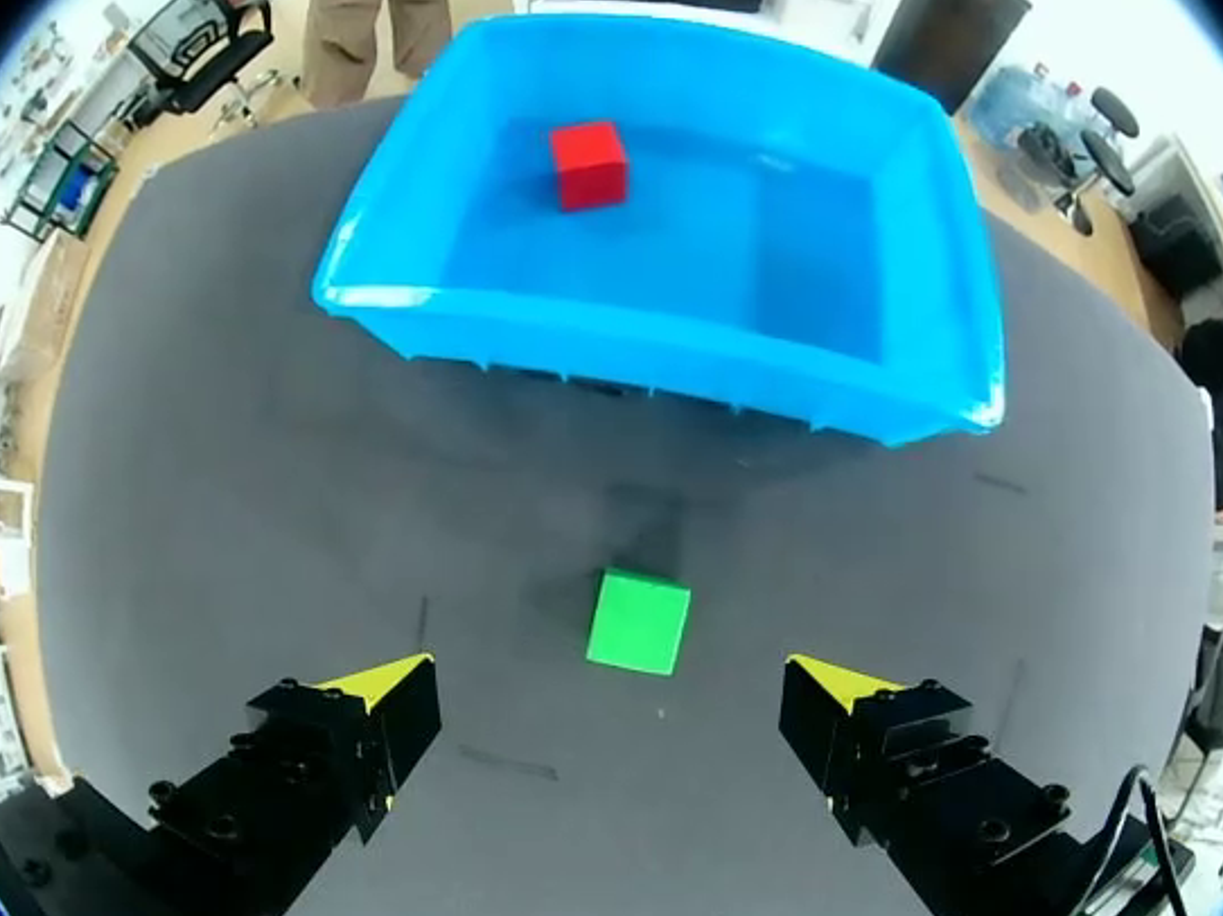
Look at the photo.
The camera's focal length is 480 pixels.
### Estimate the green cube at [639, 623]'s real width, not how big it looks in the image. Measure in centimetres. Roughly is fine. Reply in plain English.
The breadth of the green cube at [639, 623] is about 3cm.

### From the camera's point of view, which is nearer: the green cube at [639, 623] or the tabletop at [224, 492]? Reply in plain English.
Out of the green cube at [639, 623] and the tabletop at [224, 492], closest to the camera is the green cube.

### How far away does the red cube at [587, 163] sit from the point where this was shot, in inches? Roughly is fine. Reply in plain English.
The red cube at [587, 163] sits 6in from the camera.

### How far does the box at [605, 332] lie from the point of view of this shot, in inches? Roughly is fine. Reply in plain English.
The estimated depth of the box at [605, 332] from the camera is 5in.

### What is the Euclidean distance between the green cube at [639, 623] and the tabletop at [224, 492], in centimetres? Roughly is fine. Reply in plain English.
The estimated distance from the tabletop at [224, 492] to the green cube at [639, 623] is 22cm.

